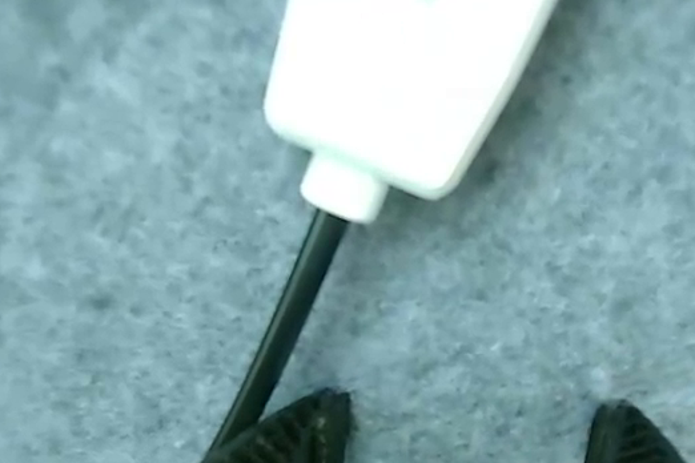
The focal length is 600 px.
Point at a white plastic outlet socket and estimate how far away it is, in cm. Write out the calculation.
Location: (401, 79)
Endpoints: (266, 95), (509, 95)
Size in pixels = 509 − 266 = 243 px
Actual size ≈ 4.1 cm
Depth = focal length × actual size / size in pixels = 600 × 4.1 / 243 = 10.1 cm
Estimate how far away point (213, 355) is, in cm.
14.9
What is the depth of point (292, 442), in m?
0.110
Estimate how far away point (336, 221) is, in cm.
11.4
